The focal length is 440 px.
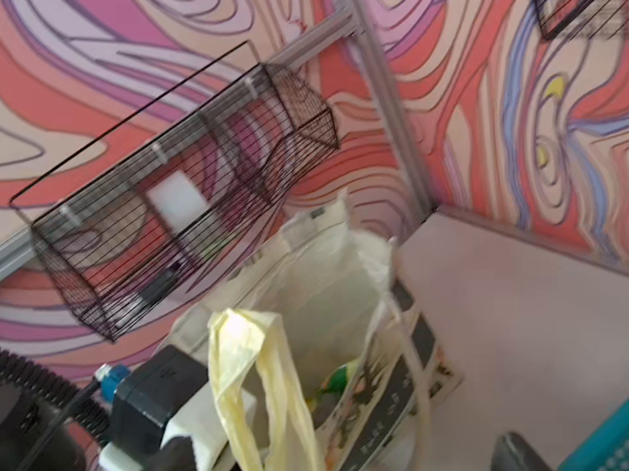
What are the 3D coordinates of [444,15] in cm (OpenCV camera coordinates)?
(18.5, -29.4, 59.5)

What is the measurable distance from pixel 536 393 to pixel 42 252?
61.5 centimetres

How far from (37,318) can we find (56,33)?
33.9cm

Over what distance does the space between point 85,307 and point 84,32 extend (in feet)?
1.07

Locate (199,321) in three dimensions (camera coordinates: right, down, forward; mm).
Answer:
(-121, 84, 484)

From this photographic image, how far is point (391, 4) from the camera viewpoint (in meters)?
0.66

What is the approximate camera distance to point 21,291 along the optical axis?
23.31 inches

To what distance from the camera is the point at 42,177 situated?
0.54 metres

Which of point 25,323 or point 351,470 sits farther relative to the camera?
point 25,323

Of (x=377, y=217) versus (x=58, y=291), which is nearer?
(x=58, y=291)

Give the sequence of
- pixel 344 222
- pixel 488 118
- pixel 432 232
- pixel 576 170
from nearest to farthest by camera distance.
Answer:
pixel 344 222 → pixel 576 170 → pixel 488 118 → pixel 432 232

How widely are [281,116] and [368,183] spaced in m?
0.22

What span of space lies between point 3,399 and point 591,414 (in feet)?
1.69

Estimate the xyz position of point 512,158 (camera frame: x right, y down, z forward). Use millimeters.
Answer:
(307, -113, 655)

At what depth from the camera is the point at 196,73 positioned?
1.941 ft

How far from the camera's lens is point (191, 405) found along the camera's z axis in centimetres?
16.3

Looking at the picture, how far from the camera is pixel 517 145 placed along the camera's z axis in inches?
24.81

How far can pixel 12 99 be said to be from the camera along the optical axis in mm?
533

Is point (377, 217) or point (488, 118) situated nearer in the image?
point (488, 118)

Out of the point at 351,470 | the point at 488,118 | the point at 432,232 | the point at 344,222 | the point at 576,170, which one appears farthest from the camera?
the point at 432,232

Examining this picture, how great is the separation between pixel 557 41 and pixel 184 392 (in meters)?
0.54

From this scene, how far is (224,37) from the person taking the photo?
0.63m

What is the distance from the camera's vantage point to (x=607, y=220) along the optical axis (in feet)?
1.90
